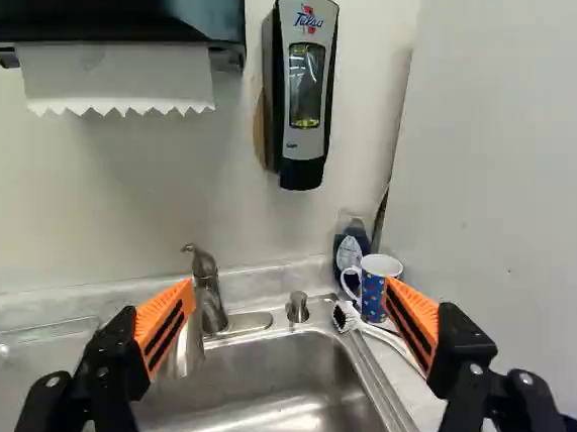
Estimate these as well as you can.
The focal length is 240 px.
(1) Point (532, 388) — depth?
Solution: about 9.1 cm
(2) the depth at point (302, 149)?
Solution: about 44.3 cm
(3) How far is point (302, 149) located from point (30, 323)?
Solution: about 70.5 cm
(4) What's the distance to point (245, 93) from the camera position?
Solution: about 47.4 cm
(5) Which one is closer to the lens, point (267, 175) or point (202, 82), in this image?
Solution: point (202, 82)
(6) closer to camera: point (30, 323) or point (510, 235)?
Solution: point (510, 235)
